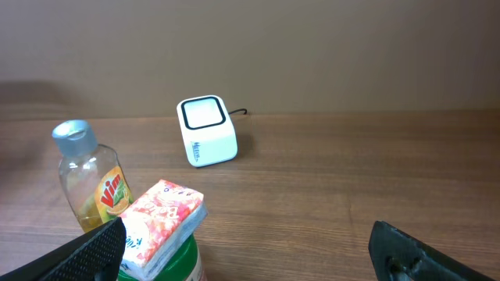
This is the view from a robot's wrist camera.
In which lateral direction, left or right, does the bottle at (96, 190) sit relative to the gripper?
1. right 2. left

2

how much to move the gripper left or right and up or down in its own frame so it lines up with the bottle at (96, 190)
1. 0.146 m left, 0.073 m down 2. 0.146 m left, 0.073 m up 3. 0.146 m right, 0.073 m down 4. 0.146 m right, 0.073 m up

1

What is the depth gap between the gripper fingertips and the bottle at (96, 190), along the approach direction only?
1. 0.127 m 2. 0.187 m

1

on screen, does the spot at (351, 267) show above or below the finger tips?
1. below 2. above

1

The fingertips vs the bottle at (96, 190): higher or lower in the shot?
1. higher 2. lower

2

